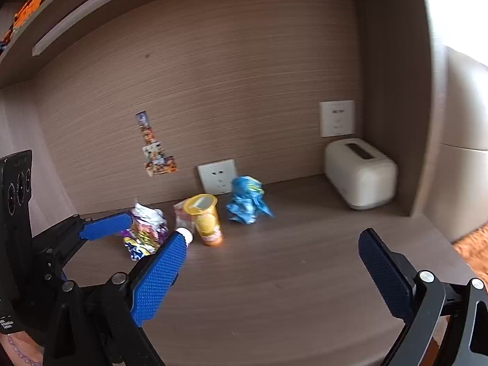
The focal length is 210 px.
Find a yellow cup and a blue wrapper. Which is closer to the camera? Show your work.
Yellow cup: pixel (202, 205), depth ~ 32.9 cm
Blue wrapper: pixel (246, 204), depth ~ 37.6 cm
Depths: 32.9 < 37.6
Answer: yellow cup
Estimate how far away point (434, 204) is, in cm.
47.6
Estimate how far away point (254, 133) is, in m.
0.467
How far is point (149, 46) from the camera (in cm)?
33.5
